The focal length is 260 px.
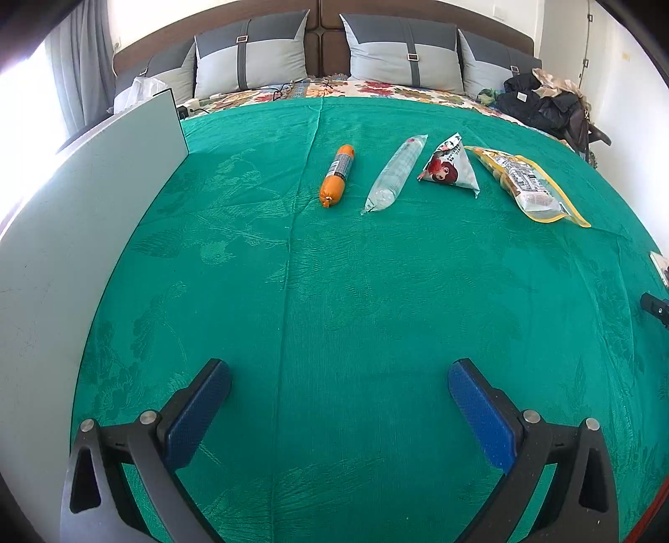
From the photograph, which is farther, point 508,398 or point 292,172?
point 292,172

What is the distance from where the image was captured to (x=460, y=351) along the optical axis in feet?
0.376

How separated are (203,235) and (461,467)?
20.8 centimetres

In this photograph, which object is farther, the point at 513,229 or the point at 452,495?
the point at 513,229

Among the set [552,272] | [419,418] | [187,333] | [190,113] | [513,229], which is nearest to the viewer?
[419,418]

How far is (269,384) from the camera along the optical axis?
107mm

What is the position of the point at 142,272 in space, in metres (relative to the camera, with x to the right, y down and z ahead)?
(-0.141, -0.011, 0.146)

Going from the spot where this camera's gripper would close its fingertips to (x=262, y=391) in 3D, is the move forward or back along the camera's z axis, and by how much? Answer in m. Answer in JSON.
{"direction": "back", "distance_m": 0.026}

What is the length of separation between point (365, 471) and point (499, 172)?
267 mm

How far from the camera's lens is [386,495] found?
0.255ft

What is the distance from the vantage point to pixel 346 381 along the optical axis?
0.108 meters

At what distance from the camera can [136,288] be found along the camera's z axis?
0.138 meters

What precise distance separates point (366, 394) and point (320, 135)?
279mm

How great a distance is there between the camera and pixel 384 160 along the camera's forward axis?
0.738 ft

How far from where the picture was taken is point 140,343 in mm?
116

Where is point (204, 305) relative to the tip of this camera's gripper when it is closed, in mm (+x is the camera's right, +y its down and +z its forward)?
(-75, -25, 1)

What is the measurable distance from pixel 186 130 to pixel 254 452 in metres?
0.487

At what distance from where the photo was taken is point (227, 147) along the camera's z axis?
0.259 metres

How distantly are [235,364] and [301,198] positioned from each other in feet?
0.428

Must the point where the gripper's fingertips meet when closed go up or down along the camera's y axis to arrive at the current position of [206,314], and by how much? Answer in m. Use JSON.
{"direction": "up", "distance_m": 0.020}

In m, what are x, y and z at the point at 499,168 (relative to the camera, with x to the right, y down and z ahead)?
(0.159, -0.118, 0.197)

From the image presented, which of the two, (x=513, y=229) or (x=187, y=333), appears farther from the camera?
(x=513, y=229)

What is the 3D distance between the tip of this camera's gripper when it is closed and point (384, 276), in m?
0.050

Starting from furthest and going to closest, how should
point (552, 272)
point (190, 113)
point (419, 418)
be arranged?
point (190, 113)
point (552, 272)
point (419, 418)

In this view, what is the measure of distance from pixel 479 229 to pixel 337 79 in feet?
3.723

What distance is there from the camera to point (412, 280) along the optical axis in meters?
0.141

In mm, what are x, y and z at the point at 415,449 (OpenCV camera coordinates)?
(32, 68, 89)
